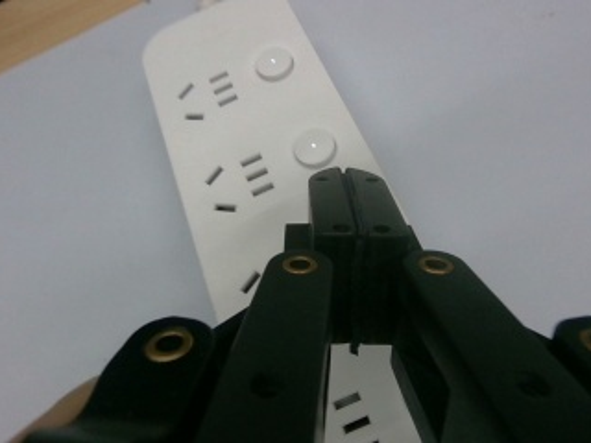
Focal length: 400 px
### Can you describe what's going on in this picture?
A black gripper with its two fingers close together reaches over a white power strip with slotted sockets and round buttons. The strip lies diagonally on a pale bluish-grey surface, and a bit of something wood-coloured shows in the top left corner.

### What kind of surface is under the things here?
It is a plain, pale bluish-grey surface.

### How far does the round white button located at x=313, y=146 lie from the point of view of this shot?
Roughly 145 mm.

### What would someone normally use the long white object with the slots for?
Plugging in electrical devices.

